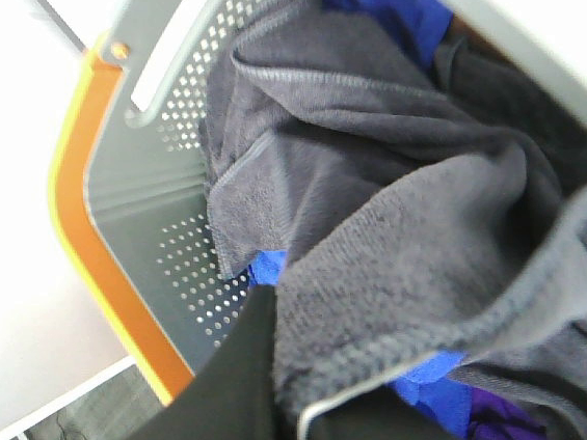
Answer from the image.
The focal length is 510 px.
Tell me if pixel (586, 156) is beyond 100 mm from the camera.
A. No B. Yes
B.

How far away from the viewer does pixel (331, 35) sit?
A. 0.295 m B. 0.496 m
A.

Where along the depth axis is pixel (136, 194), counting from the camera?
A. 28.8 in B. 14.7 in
B.

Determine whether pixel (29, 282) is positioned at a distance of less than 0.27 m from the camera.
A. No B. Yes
A.

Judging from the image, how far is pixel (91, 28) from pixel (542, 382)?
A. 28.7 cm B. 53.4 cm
B.

